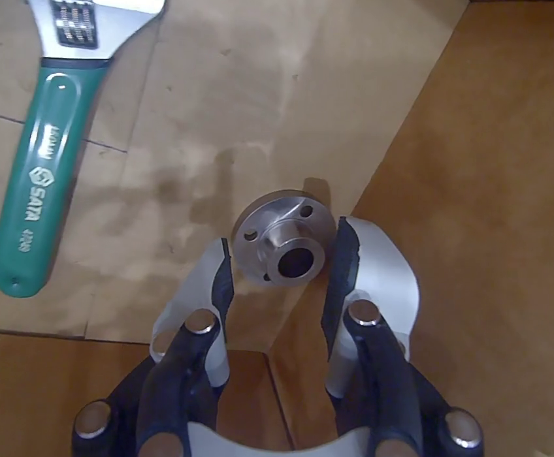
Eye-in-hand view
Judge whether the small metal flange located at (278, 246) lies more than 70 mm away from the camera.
yes
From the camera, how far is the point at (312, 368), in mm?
167 mm from the camera.
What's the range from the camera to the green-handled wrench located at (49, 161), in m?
It's 0.118 m away.
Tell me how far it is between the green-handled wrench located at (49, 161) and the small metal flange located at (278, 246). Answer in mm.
~96 mm
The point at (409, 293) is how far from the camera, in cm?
Estimated at 9.6 cm.
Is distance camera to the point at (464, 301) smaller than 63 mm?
no
